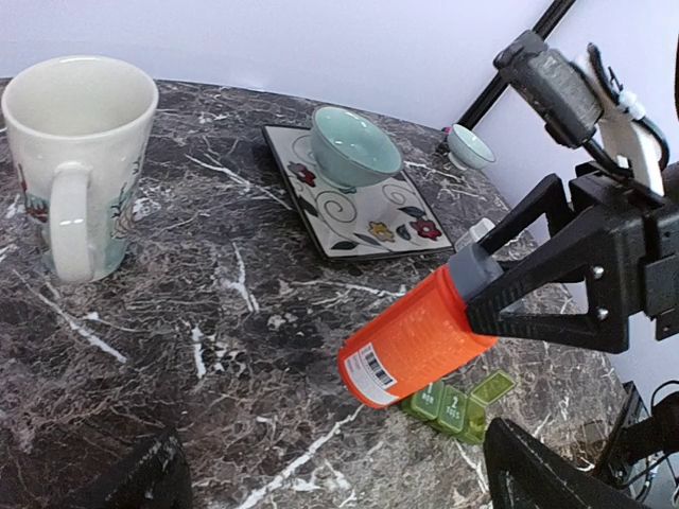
(1) sideways move needed to align with the pale green bowl at <352, 167>?
Solution: right 0.7 inches
(2) what is distance of the square flowered plate at <383, 220> to the camera
Solution: 17.0 inches
(3) What advance is still needed to bring the fingertips level with the pale green bowl at <352, 167>?
Solution: 12.2 inches
(4) What up/down adjustment of the end effector, in its own frame, centers it on the pale green bowl at <352, 167>?
Solution: up 0.9 inches
(5) Would you say the square flowered plate at <383, 220> is left or right of the gripper?
Solution: right
